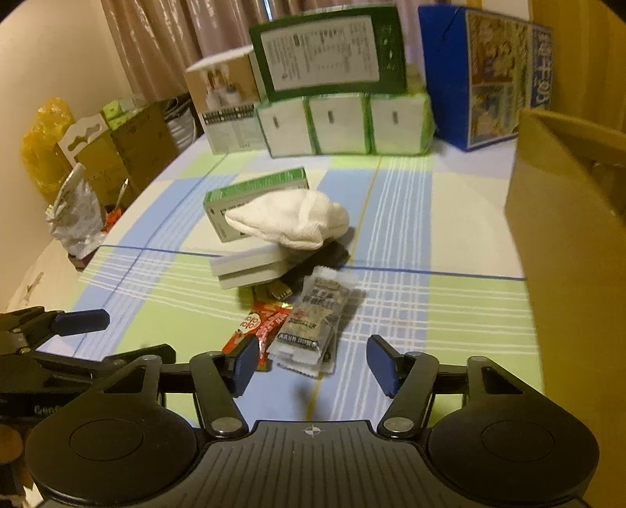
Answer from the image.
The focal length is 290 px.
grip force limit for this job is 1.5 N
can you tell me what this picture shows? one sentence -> a black gripper faces a table with a checked cloth, where a small pile of packets, boxes and a white cloth item sits in front of more packages and a big cardboard box.
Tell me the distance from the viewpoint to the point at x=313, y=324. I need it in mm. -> about 213 millimetres
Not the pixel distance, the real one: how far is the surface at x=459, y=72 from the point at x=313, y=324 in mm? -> about 374 millimetres
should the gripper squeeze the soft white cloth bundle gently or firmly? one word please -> gently
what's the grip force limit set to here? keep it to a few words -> 1.5 N
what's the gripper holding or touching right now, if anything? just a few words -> nothing, the jaws are empty
